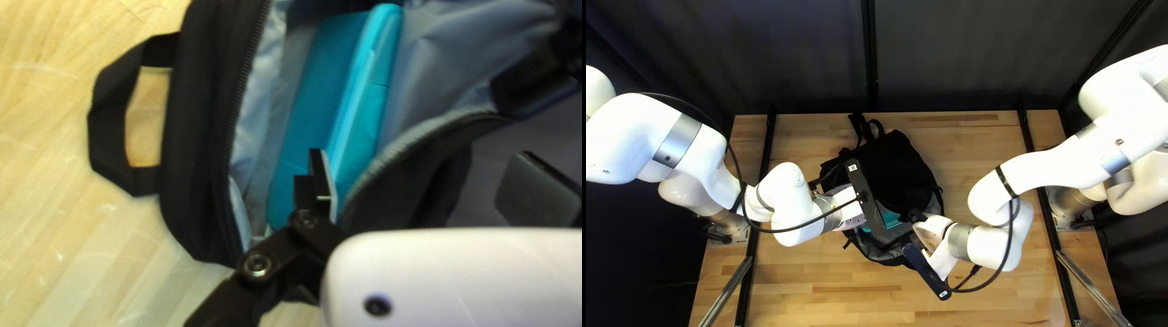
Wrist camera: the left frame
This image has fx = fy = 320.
Prompt: depth of the point at (x=495, y=139)
[centimeters]
Response: About 74.3 centimeters

Prompt: depth of the lunch box near (x=363, y=103)
[centimeters]
Response: About 25.4 centimeters

Prompt: depth of the point at (x=204, y=168)
[centimeters]
Response: About 25.2 centimeters

Prompt: depth of the point at (x=138, y=172)
[centimeters]
Response: About 24.3 centimeters

